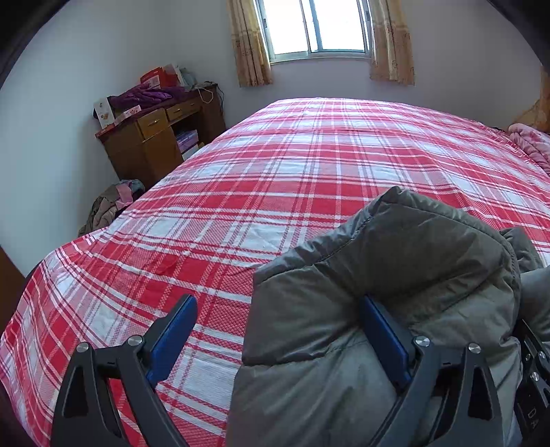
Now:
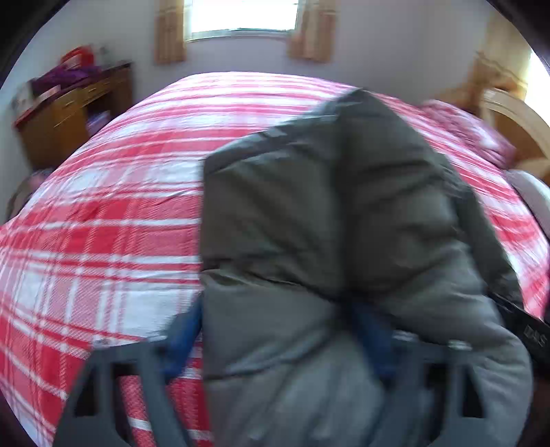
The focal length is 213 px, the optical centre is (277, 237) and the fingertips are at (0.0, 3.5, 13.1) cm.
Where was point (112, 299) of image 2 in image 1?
[180, 360]
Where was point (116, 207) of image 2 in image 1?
[193, 269]
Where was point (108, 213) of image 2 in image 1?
[184, 273]
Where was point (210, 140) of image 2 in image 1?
[295, 197]
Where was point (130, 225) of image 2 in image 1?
[205, 293]
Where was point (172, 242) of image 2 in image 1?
[241, 321]
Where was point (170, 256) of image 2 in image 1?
[237, 336]
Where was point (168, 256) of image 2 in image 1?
[235, 336]
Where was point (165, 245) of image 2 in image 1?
[234, 323]
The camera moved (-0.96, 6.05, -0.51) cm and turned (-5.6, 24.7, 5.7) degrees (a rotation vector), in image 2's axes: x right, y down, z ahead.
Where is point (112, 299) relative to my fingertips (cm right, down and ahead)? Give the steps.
In image 1: (180, 360)
Lens distortion: too large to triangulate
Estimated depth ≈ 11.8 cm
Right of the camera ≈ -12.3 cm
Down from the camera ≈ 4.6 cm
From the fingertips = (right, down, depth) - fingertips = (-12.3, 4.6, 11.8) - (0.0, 3.5, 13.1) = (-12.3, 1.1, -1.3) cm
If I closed now, would that point be between the fingertips? no
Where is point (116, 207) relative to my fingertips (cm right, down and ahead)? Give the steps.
In image 1: (193, 269)
Lens distortion: too large to triangulate
Estimated depth ≈ 17.3 cm
Right of the camera ≈ -16.7 cm
Down from the camera ≈ -3.1 cm
From the fingertips = (right, down, depth) - fingertips = (-16.7, -3.1, 17.3) - (0.0, 3.5, 13.1) = (-16.7, -6.6, 4.2) cm
If I closed now, would that point be between the fingertips? no
